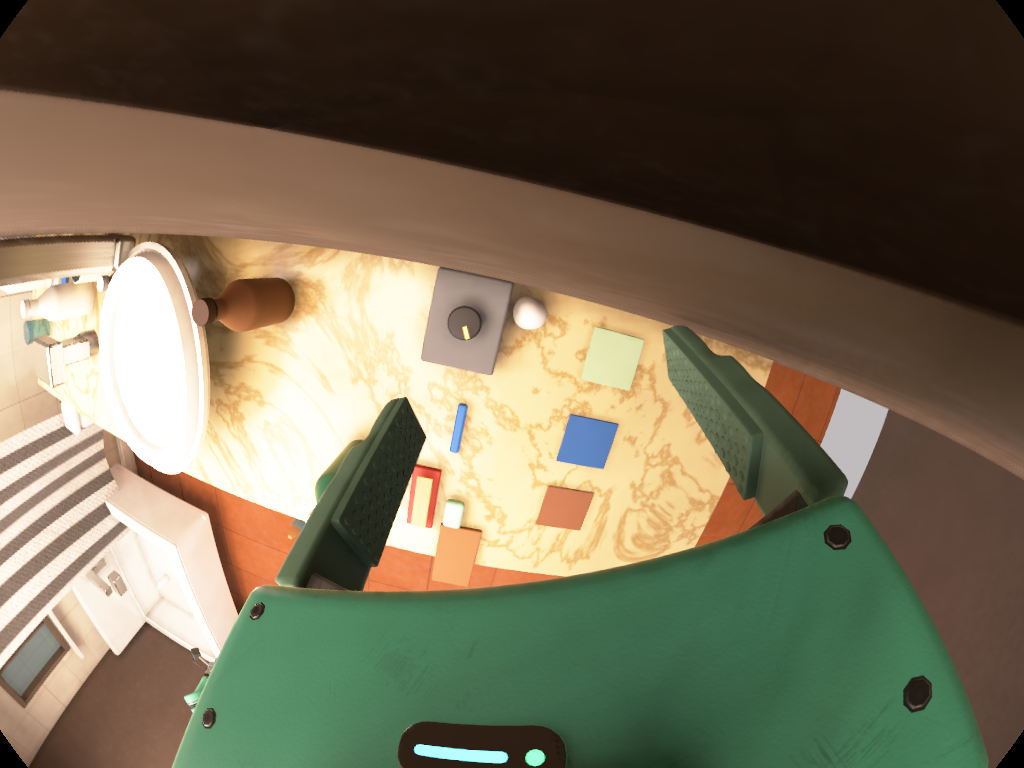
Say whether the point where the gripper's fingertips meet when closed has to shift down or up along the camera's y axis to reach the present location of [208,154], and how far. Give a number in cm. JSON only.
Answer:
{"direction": "up", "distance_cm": 1.6}

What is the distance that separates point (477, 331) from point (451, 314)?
43 millimetres

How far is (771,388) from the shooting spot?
1.562 metres

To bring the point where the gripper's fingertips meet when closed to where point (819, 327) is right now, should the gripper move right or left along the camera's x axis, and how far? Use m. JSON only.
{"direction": "right", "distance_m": 0.023}

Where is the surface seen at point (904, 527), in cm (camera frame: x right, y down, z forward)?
(250.3, 91.5, 128.4)

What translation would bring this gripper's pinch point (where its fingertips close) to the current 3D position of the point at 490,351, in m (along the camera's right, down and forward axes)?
(-0.040, -0.048, 0.386)

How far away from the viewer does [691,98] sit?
0.148 m

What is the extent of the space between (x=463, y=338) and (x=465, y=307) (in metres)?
0.043

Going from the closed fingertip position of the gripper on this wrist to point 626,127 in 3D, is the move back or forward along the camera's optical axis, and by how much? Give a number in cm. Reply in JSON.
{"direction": "forward", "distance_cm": 6.6}

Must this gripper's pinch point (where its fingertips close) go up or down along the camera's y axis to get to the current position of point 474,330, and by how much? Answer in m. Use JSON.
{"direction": "up", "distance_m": 0.075}

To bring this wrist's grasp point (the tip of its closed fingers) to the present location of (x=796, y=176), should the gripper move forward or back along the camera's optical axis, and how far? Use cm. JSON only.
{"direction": "forward", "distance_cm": 3.1}

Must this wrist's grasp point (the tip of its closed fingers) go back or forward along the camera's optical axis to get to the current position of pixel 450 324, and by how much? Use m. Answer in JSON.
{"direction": "forward", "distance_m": 0.356}

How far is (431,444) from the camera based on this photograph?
2.042ft

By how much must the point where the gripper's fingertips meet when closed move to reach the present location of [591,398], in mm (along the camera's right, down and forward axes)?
(122, 22, 462)

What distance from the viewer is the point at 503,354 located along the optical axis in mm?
585

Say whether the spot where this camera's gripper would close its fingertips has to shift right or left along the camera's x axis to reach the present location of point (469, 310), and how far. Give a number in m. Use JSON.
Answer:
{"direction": "left", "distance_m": 0.067}

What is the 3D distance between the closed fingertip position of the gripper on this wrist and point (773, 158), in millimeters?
223

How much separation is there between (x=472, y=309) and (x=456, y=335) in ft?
0.138

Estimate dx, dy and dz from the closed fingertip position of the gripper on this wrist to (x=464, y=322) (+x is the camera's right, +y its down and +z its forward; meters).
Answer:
(-0.075, -0.086, 0.356)

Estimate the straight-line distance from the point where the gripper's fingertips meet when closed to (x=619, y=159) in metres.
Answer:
0.250
